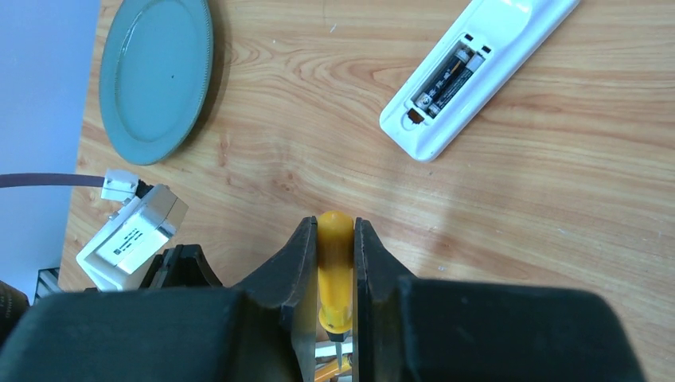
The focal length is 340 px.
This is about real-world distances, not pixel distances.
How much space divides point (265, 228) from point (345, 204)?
3.44 inches

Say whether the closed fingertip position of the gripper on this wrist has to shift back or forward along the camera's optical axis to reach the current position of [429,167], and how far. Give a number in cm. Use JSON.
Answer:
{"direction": "forward", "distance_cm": 8.7}

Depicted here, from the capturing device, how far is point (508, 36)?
0.20 m

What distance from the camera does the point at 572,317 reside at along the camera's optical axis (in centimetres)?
3.2

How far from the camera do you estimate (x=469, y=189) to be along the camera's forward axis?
222 millimetres

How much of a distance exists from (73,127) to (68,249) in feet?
0.63

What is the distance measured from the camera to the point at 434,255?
0.23 meters

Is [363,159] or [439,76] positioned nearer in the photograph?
[439,76]

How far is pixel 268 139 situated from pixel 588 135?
23.9 cm

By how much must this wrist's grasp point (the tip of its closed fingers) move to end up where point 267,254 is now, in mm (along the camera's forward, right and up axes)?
(162, -55, -41)

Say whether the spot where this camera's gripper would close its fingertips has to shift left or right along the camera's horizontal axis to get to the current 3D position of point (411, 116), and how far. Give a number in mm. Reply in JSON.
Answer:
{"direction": "right", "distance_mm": 57}

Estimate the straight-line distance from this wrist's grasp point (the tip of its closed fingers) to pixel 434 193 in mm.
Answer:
114

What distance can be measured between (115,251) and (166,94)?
0.852 ft

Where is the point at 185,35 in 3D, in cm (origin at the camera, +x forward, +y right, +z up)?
(36.8, -16.1, 16.7)

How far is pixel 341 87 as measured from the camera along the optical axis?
27.6cm

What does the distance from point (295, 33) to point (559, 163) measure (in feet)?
0.76

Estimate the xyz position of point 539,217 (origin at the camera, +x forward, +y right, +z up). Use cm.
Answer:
(20.1, 12.2, -1.7)

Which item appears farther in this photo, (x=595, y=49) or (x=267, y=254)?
(x=267, y=254)

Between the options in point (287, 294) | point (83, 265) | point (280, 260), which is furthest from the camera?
point (83, 265)

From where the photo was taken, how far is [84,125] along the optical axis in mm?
508

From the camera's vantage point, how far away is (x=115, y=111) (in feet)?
1.41

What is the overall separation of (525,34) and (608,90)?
54 millimetres

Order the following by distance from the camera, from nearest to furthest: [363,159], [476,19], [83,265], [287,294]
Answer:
[287,294]
[83,265]
[476,19]
[363,159]

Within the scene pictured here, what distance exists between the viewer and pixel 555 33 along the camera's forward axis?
199 millimetres

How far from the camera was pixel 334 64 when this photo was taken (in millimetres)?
279

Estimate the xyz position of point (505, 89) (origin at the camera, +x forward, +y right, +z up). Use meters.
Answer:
(0.213, 0.108, 0.062)
